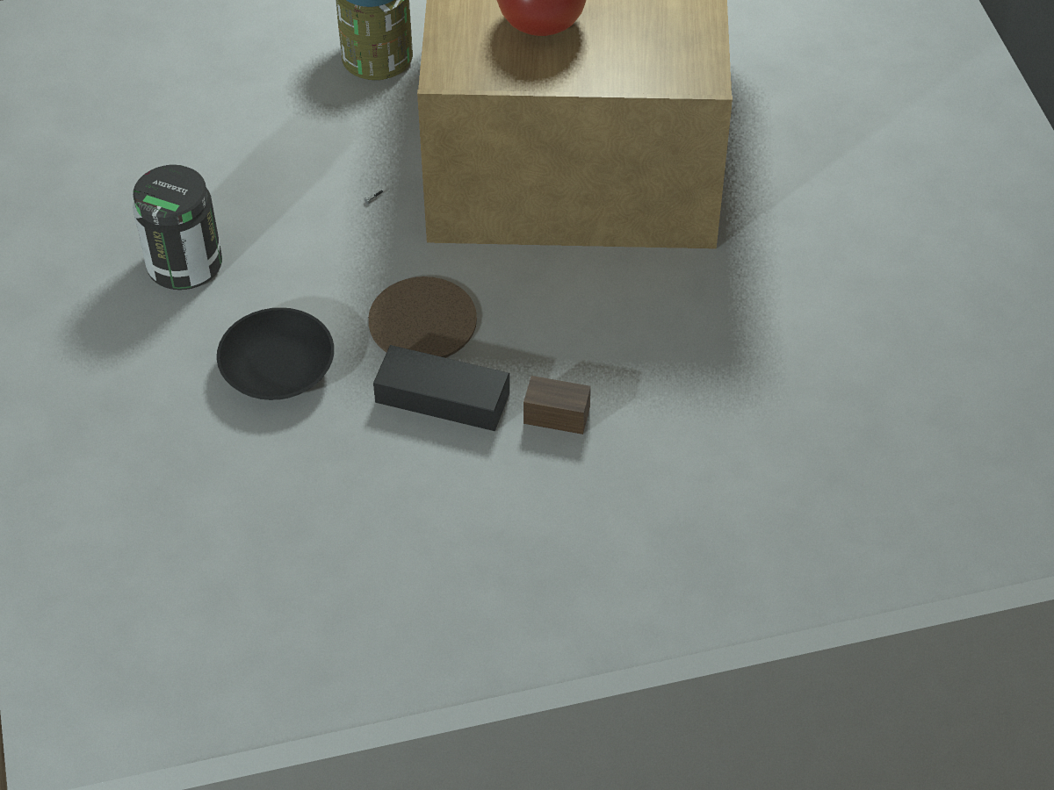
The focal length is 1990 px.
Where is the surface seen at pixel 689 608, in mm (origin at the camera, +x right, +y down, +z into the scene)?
(138, 182, 1690)

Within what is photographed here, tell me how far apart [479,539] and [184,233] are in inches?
15.96

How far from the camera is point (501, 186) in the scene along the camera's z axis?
1.881 m

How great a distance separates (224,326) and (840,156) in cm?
64.4

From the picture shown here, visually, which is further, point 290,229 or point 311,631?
point 290,229

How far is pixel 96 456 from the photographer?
1790mm

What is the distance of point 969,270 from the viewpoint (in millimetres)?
1922

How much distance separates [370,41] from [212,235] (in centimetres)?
29.6

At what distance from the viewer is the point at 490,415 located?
1.787m

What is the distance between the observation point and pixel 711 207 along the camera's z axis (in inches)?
74.60

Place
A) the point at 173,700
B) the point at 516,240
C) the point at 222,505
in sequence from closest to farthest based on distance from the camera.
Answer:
the point at 173,700 < the point at 222,505 < the point at 516,240

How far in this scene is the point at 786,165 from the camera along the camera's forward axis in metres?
2.010

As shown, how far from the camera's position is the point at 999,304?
1.896 m

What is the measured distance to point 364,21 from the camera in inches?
79.35

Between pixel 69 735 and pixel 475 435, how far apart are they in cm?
44.4

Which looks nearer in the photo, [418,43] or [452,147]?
[452,147]

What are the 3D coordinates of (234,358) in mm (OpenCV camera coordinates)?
(-271, -34, 1846)
